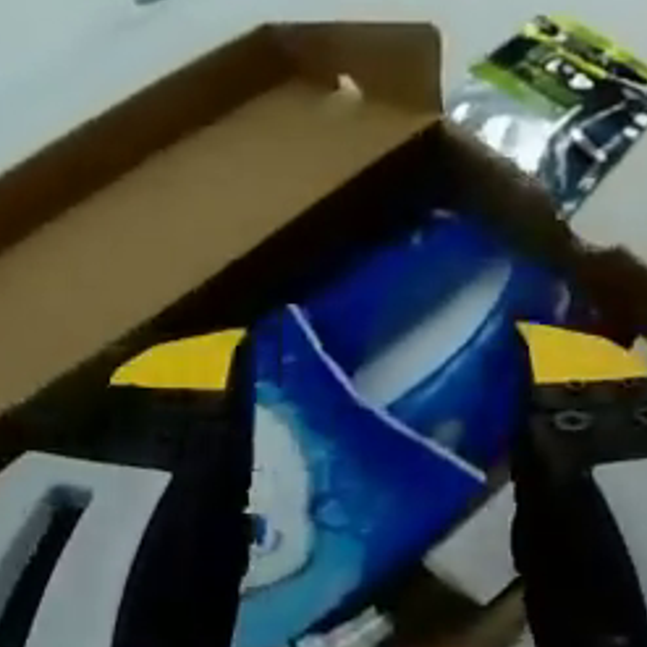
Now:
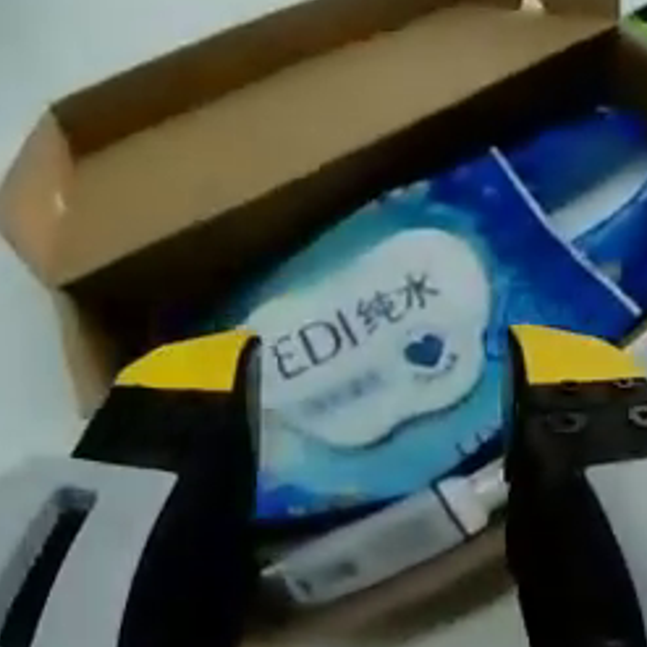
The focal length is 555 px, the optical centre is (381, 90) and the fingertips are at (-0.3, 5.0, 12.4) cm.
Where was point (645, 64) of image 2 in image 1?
[478, 162]
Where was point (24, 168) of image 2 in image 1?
out of view
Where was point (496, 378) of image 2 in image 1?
[332, 549]
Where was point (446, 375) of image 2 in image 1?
[274, 553]
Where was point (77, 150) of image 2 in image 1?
out of view
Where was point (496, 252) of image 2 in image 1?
[307, 424]
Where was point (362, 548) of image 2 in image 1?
out of view
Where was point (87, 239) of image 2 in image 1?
out of view
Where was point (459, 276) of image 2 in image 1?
[274, 449]
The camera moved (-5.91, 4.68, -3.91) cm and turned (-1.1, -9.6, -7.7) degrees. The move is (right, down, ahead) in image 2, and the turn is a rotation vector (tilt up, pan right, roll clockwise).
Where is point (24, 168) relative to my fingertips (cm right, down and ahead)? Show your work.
In image 1: out of view, so can't triangulate
Estimated depth ≈ 21.5 cm
Right of the camera ≈ -16.4 cm
Down from the camera ≈ 3.6 cm
Offset = (right, down, depth) - fingertips = (-16.4, 3.6, 21.5) - (-0.3, 5.0, 12.4) = (-16.1, -1.4, 9.1) cm
Between the fingers? no
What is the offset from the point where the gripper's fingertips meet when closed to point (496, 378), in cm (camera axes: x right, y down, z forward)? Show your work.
In image 1: (332, 549)
Lens distortion: too large to triangulate
Estimated depth ≈ 19.4 cm
Right of the camera ≈ 4.5 cm
Down from the camera ≈ 11.3 cm
Offset = (right, down, depth) - fingertips = (4.5, 11.3, 19.4) - (-0.3, 5.0, 12.4) = (4.8, 6.3, 7.0) cm
Between the fingers? no
